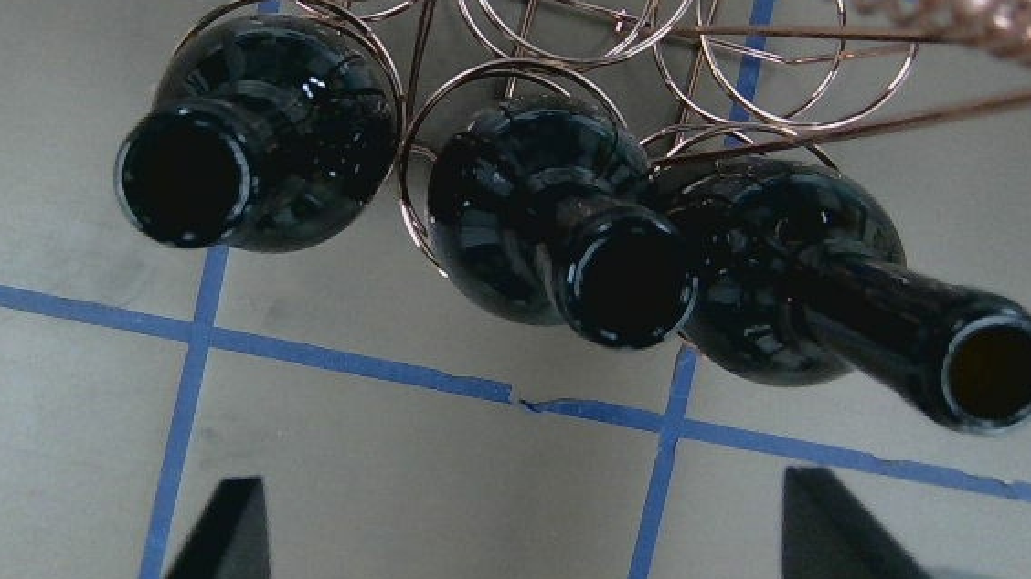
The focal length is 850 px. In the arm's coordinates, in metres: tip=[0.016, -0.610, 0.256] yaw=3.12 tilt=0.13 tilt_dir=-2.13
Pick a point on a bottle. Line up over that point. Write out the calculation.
Bottle: pixel (265, 143)
Spot straight below the gripper: (448, 307)
Gap right in the picture ≈ -0.048 m
Gap up in the picture ≈ 0.066 m
Picture right, in the arm's axes = (cos(yaw), sin(yaw)) = (cos(3.12), sin(3.12)) = (-1.000, 0.022)
Picture up, in the arm's axes = (-sin(yaw), cos(yaw)) = (-0.022, -1.000)
Move = gap right × picture right + gap up × picture up = -0.048 × (-1.000, 0.022) + 0.066 × (-0.022, -1.000) = (0.047, -0.067) m
Goal = tip + move = (0.016, -0.610) + (0.047, -0.067) = (0.063, -0.677) m
Distance to move = √(0.047² + (-0.067)²) = 0.082 m
Lined up to begin with (within 0.02 m)? 0.082 ≥ 0.02, so no
